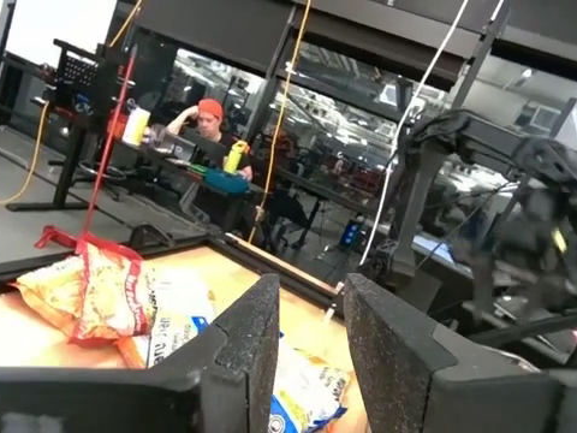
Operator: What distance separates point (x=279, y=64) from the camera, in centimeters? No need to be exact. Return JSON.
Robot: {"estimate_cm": 337}
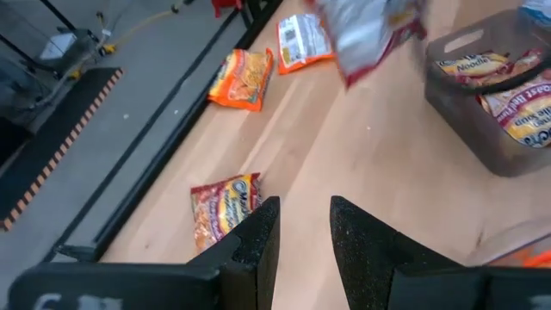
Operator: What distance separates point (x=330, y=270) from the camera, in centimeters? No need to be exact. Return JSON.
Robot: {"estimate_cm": 34}
